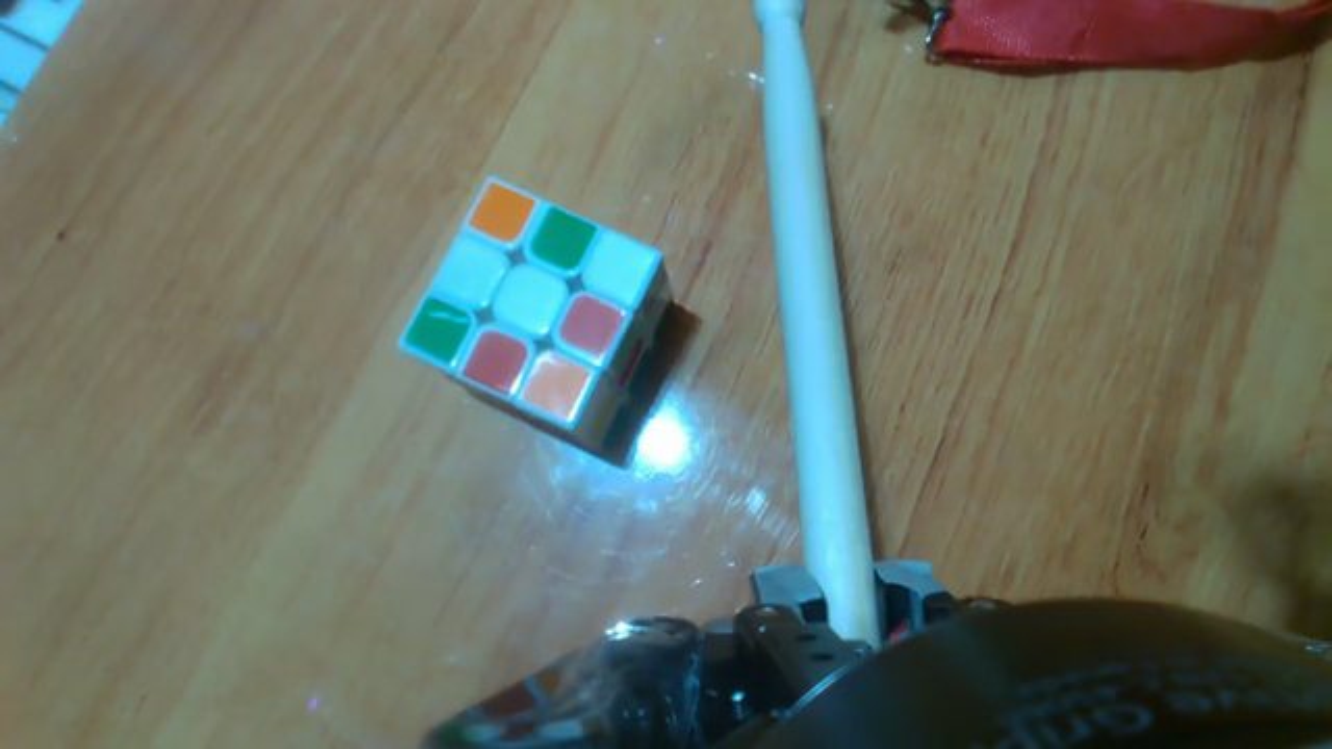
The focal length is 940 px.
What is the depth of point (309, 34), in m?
0.338
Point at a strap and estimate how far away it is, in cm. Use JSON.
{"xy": [1176, 34], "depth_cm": 30.3}
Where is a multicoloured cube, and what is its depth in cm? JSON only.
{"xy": [548, 298], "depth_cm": 25.5}
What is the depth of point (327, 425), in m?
0.311
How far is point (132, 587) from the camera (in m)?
0.305
